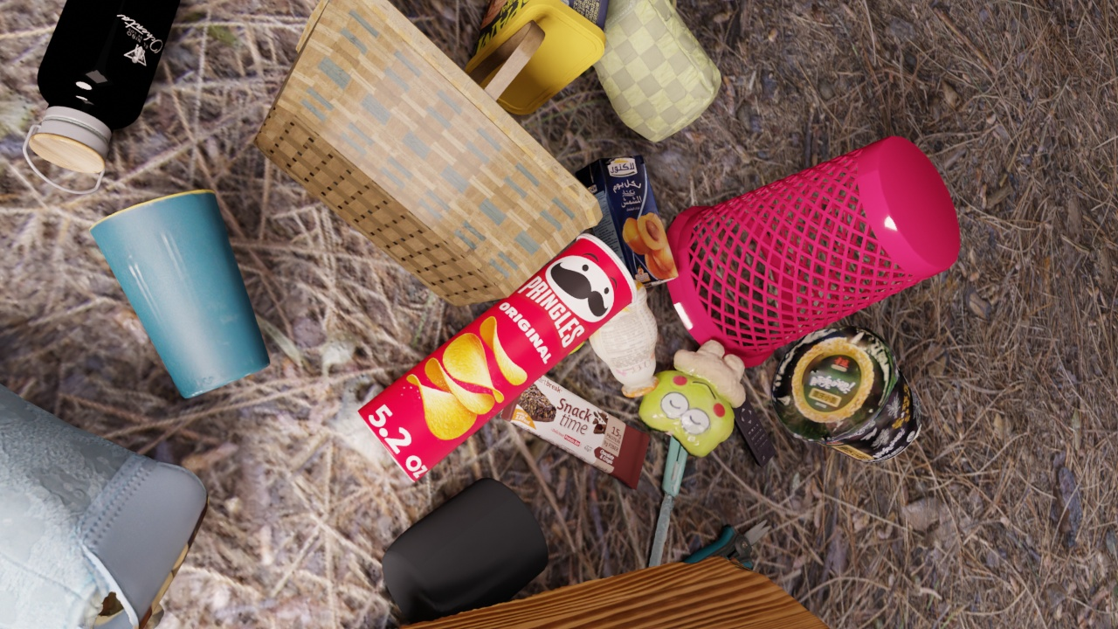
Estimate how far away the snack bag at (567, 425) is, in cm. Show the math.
Edge pixels: (520, 396), (643, 464)
Physical size across the view: about 12.6 cm
Apparent size = sqrt((643 - 520)^2 + (464 - 396)^2) = 141 px
Focal length: about 800 px
Distance from the camera = focal length * physical size / apparent size = 800 * 12.6 / 141 = 71.5 cm
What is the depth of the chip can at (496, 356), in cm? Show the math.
Edge pixels: (385, 448), (616, 255)
Physical size across the view: about 22.8 cm
Apparent size = sqrt((616 - 385)^2 + (448 - 255)^2) = 301 px
Distance from the camera = focal length * physical size / apparent size = 800 * 22.8 / 301 = 60.6 cm
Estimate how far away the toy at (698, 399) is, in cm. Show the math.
Edge pixels: (718, 341), (656, 430)
Physical size across the view: about 10.3 cm
Apparent size = sqrt((718 - 656)^2 + (430 - 341)^2) = 108 px
Distance from the camera = focal length * physical size / apparent size = 800 * 10.3 / 108 = 76.3 cm
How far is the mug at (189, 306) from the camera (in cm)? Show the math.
Edge pixels: (145, 201), (216, 389)
Physical size across the view: about 13.2 cm
Apparent size = sqrt((216 - 145)^2 + (389 - 201)^2) = 201 px
Distance from the camera = focal length * physical size / apparent size = 800 * 13.2 / 201 = 52.5 cm
